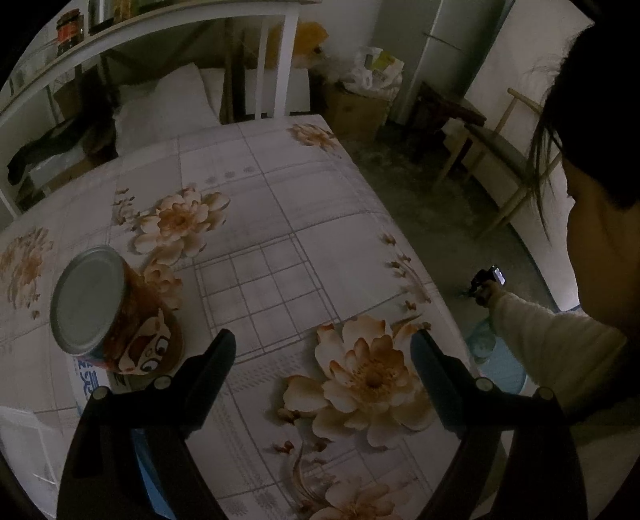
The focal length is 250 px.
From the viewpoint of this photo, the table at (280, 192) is 26.1 centimetres away.
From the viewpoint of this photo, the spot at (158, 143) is 29.6 centimetres away.
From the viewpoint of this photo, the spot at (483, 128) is 82.4 centimetres away.
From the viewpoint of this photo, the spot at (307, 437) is 14.5 centimetres away.
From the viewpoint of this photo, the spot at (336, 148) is 34.1 centimetres away.
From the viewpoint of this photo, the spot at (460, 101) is 92.6 centimetres away.
